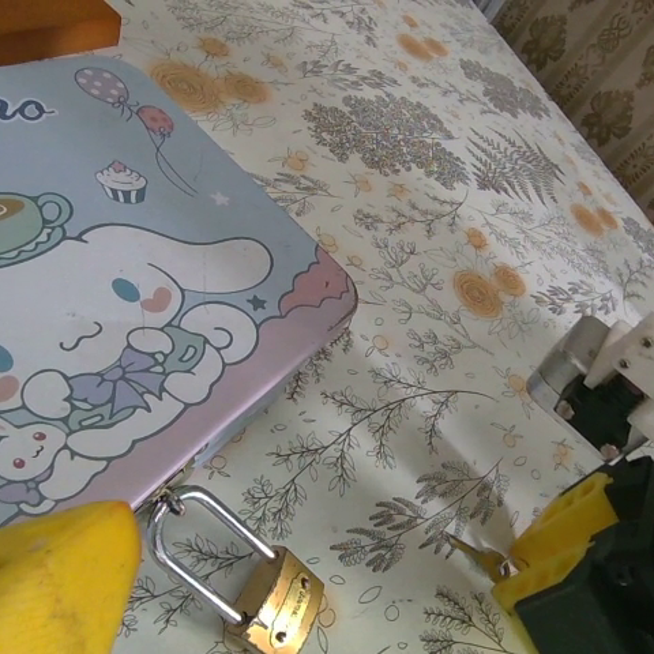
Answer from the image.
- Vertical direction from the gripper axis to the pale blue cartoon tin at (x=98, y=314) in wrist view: Up
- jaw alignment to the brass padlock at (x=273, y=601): Left: 39 millimeters, down: 80 millimeters
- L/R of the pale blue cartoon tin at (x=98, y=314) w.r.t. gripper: Left
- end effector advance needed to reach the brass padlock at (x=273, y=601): 44 millimeters
